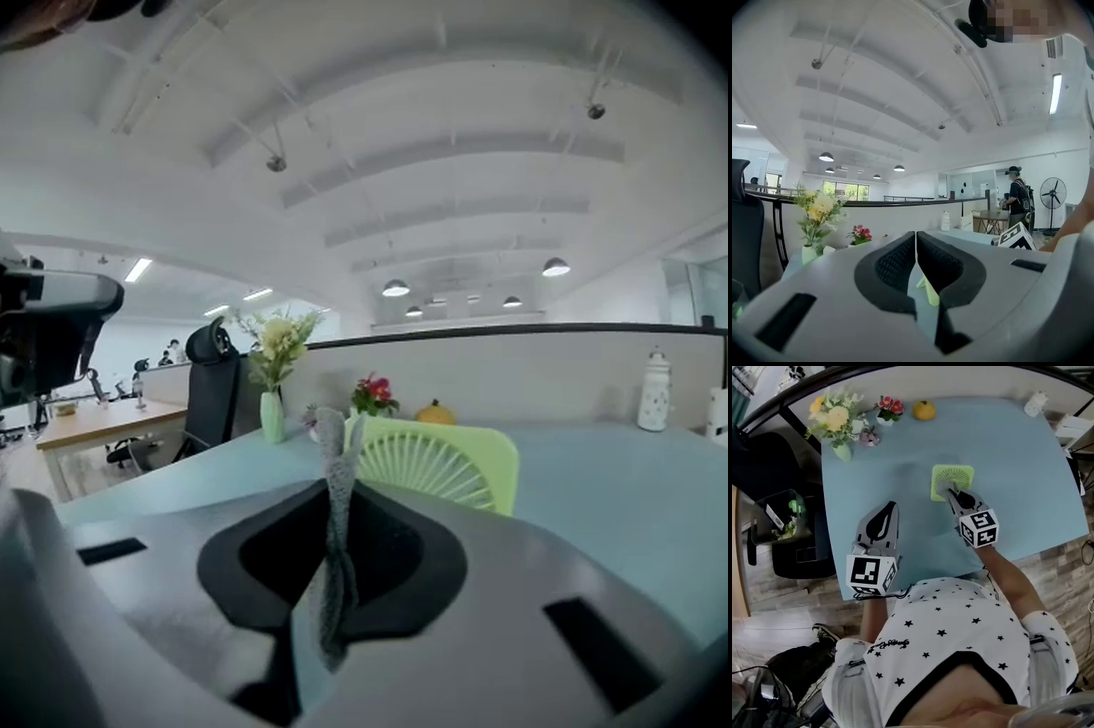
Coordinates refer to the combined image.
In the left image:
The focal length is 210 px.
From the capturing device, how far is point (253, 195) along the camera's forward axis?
94.01 inches

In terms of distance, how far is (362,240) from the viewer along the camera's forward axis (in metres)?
4.220

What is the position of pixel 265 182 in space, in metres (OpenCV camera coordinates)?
(-1.350, -2.627, 2.341)

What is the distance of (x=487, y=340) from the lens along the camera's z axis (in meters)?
0.518

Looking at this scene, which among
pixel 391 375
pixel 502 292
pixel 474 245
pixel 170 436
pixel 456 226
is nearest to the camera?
pixel 391 375

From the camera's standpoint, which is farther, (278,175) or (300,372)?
(278,175)

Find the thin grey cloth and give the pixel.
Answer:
[337, 547]

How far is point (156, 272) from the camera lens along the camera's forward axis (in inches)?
116.70

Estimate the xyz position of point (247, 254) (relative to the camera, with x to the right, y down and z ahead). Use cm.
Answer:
(-152.6, -148.1, 245.0)

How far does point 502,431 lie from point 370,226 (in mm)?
4493

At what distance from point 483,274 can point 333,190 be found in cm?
449.4

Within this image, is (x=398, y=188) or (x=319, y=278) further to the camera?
(x=319, y=278)

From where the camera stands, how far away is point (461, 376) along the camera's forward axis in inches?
21.44

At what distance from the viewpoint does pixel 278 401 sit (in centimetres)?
47.5

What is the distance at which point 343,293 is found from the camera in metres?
5.048

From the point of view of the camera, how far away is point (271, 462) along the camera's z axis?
0.379 m

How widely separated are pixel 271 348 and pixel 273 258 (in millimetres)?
3174

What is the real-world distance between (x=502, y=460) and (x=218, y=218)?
316.2 cm
